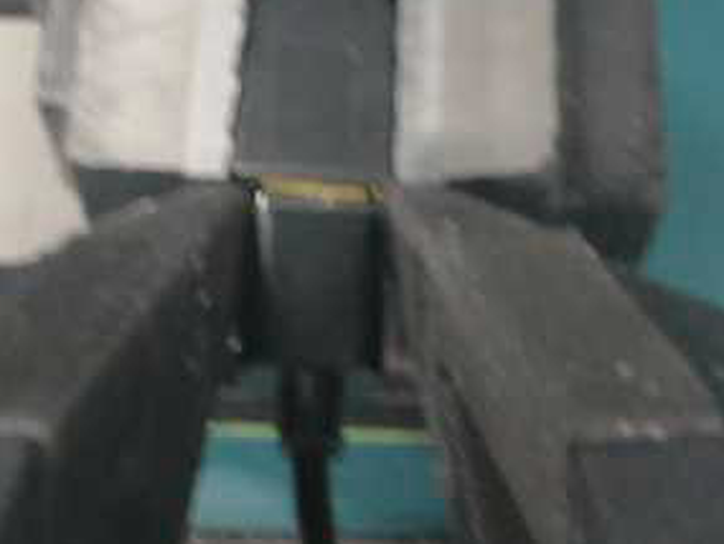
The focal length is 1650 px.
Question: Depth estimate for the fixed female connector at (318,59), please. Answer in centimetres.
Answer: Somewhere near 18.0 cm.

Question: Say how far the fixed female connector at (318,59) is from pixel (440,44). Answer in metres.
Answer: Close to 0.014 m.

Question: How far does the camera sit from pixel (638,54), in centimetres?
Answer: Approximately 19.1 cm.

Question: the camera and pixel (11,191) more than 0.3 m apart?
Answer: no

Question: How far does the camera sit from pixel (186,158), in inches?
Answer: It's roughly 6.8 in from the lens.

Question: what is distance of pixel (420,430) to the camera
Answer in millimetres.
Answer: 213 mm, roughly.

